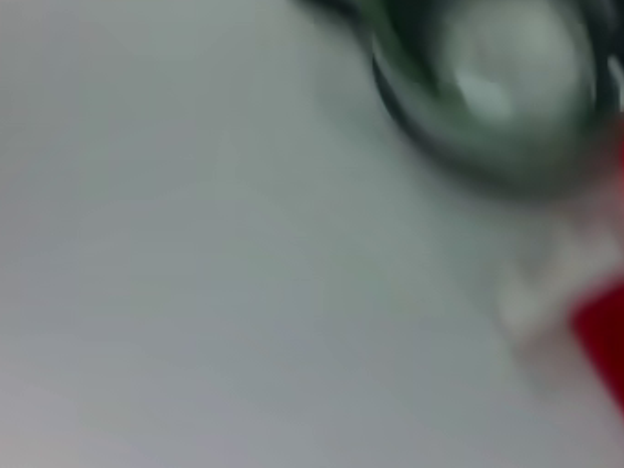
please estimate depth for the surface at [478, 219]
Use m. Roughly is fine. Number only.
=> 0.27
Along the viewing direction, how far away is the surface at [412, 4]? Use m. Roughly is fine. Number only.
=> 0.27
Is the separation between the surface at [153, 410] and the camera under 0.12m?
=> no
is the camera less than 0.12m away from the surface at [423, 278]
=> no
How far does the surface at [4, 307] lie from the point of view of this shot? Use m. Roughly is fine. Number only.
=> 0.27
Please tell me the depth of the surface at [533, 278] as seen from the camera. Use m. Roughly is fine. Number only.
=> 0.27
